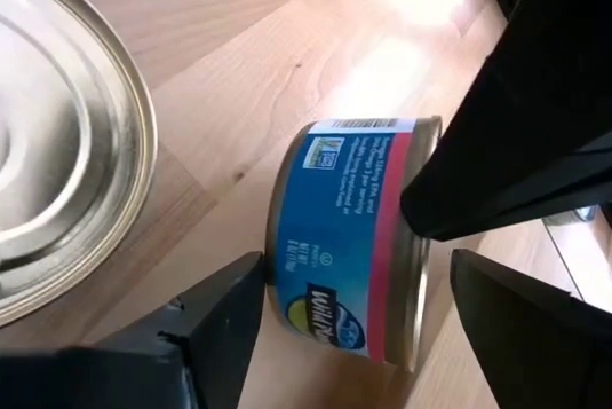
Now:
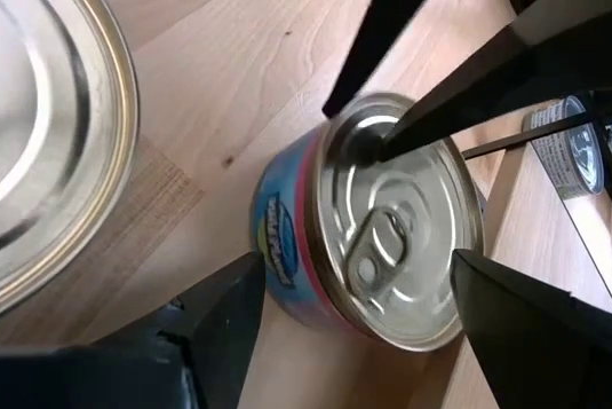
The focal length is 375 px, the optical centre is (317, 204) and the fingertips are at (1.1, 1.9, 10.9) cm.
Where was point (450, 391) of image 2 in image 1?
[414, 393]
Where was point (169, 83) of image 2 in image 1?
[187, 114]
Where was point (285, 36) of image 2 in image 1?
[296, 68]
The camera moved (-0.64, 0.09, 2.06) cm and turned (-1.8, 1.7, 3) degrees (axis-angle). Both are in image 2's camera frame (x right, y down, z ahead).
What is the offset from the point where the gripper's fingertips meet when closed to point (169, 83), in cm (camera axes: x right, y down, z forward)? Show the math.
In image 1: (187, 114)
Lens distortion: small, but the parallax is too slight for a reliable depth
Depth by eye ≈ 12.5 cm
Right of the camera = (x - centre x) × depth / focal length = (169 - 317) × 12.5 / 375 = -4.9 cm
Down from the camera = (y - centre y) × depth / focal length = (83 - 204) × 12.5 / 375 = -4.0 cm
Offset = (right, down, depth) - fingertips = (-4.9, -4.0, 12.5) - (1.1, 1.9, 10.9) = (-6.0, -5.9, 1.6) cm
Between the fingers? no
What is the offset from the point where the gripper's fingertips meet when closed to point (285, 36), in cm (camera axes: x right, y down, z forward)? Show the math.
In image 1: (296, 68)
Lens distortion: small
Corrected for the turn = (296, 68) rotated by (1.8, -1.7, -3) degrees = (277, 56)
Shift in y = 56 - 36 = 20 px
Pixels from centre = 56 - 204 = -148 px
Depth = (focal length × move down - pixels from centre × move ahead) / shift = (375 × 0.09 - (-148) × 2.06) / 20 = (33.75 - (-304.88)) / 20 = 338.63 / 20 = 16.9 cm
Right of the camera = (x - centre x) × depth / focal length = (285 - 317) × 16.9 / 375 = -1.4 cm
Down from the camera = (y - centre y) × depth / focal length = (36 - 204) × 16.9 / 375 = -7.6 cm
Offset = (right, down, depth) - fingertips = (-1.4, -7.6, 16.9) - (1.1, 1.9, 10.9) = (-2.5, -9.5, 6.0) cm
Between the fingers? no
